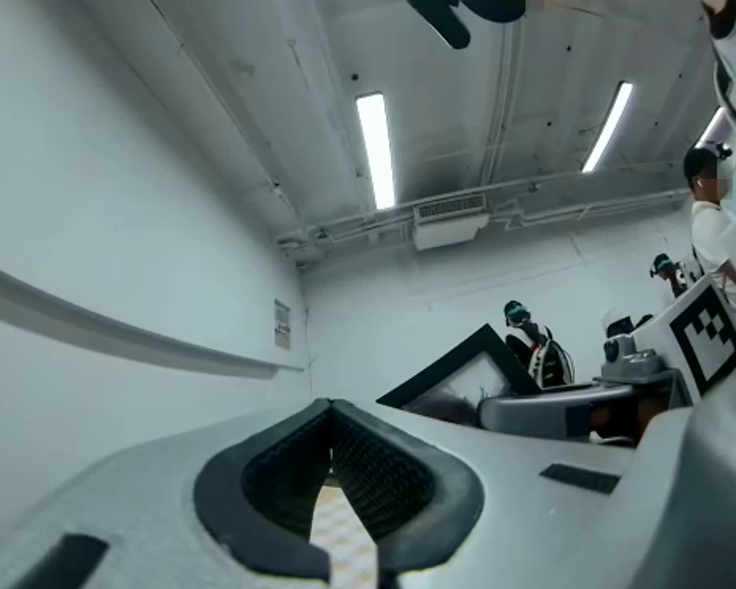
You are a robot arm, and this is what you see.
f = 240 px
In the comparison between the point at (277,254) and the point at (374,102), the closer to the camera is the point at (374,102).
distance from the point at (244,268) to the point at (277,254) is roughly 2.8 feet
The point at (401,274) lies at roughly 11.1 feet from the camera.
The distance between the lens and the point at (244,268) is 6.7 feet.
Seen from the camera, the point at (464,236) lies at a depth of 10.5 feet.
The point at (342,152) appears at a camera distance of 7.2 feet.
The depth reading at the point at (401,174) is 8.9 feet.
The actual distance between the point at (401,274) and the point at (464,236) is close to 3.3 feet.
